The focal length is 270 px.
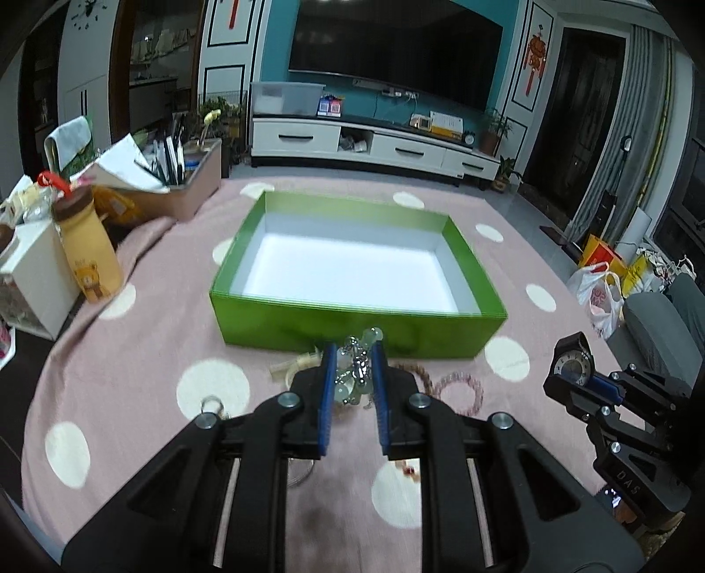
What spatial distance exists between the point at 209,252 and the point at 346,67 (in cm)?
194.6

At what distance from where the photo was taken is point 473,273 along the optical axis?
306 millimetres

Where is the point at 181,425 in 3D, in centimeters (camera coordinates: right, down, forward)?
(-14.7, 12.5, 17.4)

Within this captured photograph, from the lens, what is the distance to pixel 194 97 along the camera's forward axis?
1462 mm

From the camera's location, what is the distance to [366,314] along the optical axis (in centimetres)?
21.6

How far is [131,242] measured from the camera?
30.3 centimetres

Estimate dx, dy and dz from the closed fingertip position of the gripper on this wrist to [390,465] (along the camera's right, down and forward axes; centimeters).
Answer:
(3.2, 12.0, 5.4)

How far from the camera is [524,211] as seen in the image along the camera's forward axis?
212.7cm

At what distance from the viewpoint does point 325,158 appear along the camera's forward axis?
5.827 feet

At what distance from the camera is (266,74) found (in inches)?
59.52

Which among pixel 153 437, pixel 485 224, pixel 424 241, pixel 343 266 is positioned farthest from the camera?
pixel 485 224

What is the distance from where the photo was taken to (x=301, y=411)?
0.252ft

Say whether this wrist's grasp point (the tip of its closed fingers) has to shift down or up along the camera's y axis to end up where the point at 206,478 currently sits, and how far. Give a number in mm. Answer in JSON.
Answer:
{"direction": "down", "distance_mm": 16}

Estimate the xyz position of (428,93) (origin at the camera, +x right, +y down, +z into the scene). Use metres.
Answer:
(0.615, -1.500, 1.752)

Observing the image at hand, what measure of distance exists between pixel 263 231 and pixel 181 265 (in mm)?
131

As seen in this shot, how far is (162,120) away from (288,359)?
12.745 feet

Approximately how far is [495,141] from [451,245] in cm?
238.3

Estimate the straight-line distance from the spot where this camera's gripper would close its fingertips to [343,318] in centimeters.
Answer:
8.8

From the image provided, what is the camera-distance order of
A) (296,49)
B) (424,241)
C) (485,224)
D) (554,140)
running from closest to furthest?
(424,241) → (485,224) → (296,49) → (554,140)

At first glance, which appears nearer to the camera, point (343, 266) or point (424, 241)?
point (343, 266)

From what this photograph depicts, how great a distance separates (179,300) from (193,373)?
0.336 feet

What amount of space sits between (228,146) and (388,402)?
180.8cm

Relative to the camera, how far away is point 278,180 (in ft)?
1.81

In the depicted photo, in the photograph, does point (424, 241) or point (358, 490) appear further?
point (424, 241)

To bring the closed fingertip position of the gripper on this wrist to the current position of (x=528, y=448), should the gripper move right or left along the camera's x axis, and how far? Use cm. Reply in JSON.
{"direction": "right", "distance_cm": 4.7}

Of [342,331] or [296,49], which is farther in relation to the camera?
[296,49]

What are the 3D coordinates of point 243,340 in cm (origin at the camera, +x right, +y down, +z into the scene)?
(-10.4, 5.9, 24.0)
